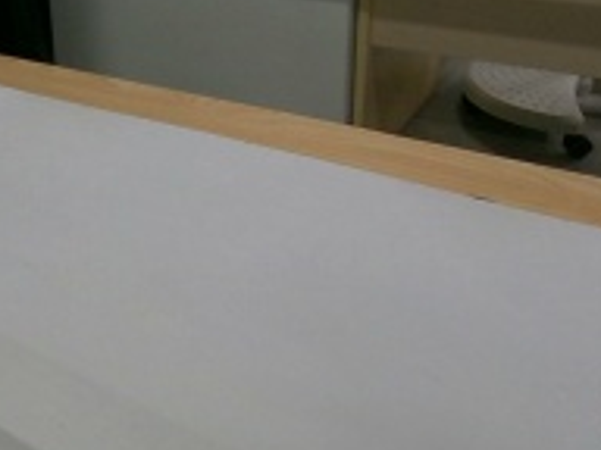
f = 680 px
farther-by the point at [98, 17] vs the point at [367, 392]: 53.1 inches
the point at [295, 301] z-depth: 12.6 inches
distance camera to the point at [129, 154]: 17.5 inches
